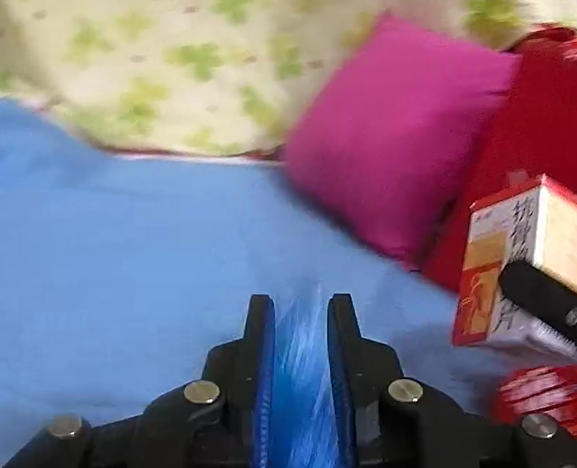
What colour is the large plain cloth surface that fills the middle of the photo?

The large plain cloth surface is blue.

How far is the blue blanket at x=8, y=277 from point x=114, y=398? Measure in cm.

I'd say 18.2cm.

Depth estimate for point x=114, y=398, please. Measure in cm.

The camera is 31.1cm from point x=114, y=398.

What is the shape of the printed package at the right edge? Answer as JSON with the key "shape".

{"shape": "box"}

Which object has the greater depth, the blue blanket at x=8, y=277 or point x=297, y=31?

The farther one is point x=297, y=31.

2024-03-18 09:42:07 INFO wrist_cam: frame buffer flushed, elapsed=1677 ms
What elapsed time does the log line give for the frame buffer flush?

The log line gives an elapsed time of 1677 ms.

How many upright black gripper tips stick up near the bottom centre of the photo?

There are two upright black gripper tips.

